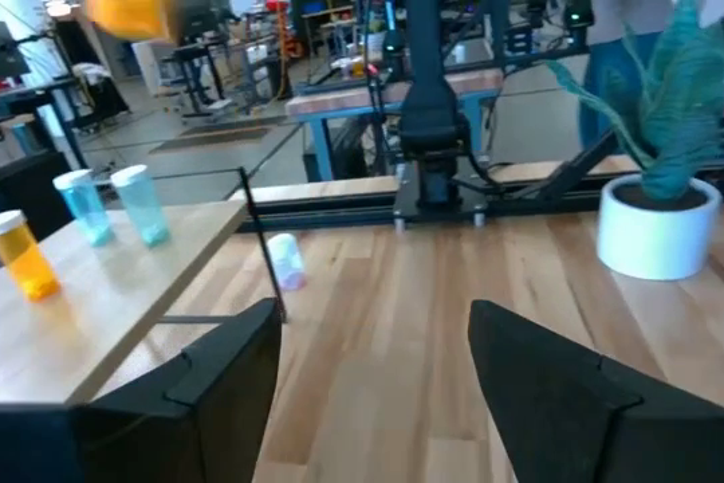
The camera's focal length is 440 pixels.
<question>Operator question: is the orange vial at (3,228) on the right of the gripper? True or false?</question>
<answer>False.</answer>
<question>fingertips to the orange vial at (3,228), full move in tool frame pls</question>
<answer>Left by 9.6 inches, down by 1.4 inches and forward by 7.2 inches.</answer>
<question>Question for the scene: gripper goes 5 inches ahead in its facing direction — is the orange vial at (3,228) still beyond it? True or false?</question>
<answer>True.</answer>
